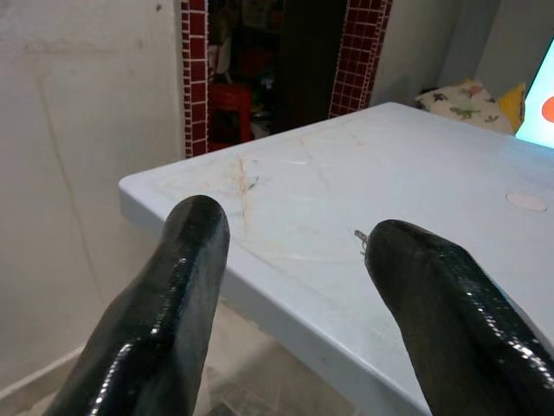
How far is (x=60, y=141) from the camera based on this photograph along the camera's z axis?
0.71 metres

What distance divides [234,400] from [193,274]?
3.348ft

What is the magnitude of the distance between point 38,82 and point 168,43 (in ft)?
0.92

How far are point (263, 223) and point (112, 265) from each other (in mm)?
680

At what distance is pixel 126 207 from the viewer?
432mm

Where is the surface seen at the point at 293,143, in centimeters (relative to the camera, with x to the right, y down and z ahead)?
(1.6, -11.2, 61.9)

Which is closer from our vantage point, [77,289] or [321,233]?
[321,233]

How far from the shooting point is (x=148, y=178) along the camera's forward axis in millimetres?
453

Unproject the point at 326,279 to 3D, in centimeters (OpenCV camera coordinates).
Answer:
(3.9, 6.5, 32.2)

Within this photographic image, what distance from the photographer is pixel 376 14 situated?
1.37 metres

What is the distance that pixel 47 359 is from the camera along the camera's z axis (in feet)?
2.88

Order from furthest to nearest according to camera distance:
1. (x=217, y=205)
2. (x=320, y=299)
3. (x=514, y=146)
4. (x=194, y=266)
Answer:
(x=514, y=146) → (x=320, y=299) → (x=217, y=205) → (x=194, y=266)

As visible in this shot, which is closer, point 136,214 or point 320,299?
point 320,299

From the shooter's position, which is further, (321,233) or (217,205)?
(321,233)

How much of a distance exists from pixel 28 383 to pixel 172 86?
2.638 ft

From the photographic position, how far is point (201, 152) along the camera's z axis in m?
0.94

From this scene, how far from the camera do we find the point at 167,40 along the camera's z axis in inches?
31.10

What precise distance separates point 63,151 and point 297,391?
0.84 meters

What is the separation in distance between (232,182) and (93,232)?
1.779 feet

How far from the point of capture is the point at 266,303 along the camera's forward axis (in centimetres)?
30.2

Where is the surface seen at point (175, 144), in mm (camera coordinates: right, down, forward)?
(-278, -162, 905)

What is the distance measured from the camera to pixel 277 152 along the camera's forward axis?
1.871 feet

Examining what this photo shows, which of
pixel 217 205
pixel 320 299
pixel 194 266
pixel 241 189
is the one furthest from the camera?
pixel 241 189
